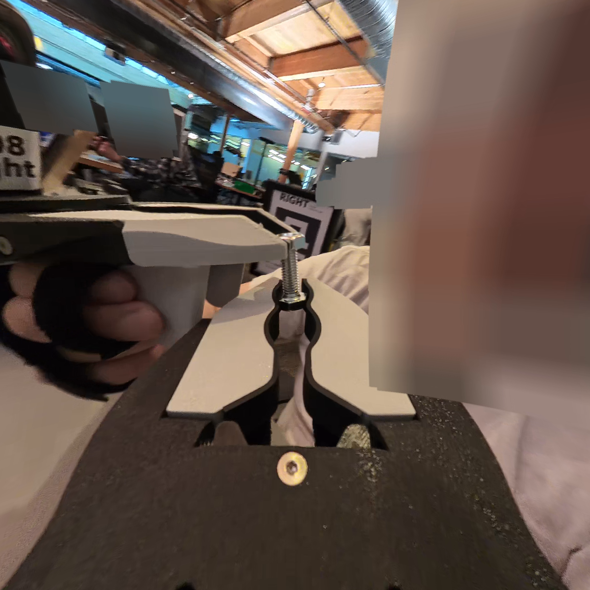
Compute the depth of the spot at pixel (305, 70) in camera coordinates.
about 460 cm
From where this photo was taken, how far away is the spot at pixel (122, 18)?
about 398 cm
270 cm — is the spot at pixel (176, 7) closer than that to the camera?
no
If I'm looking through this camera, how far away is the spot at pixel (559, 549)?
about 19 cm
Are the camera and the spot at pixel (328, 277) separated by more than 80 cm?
no
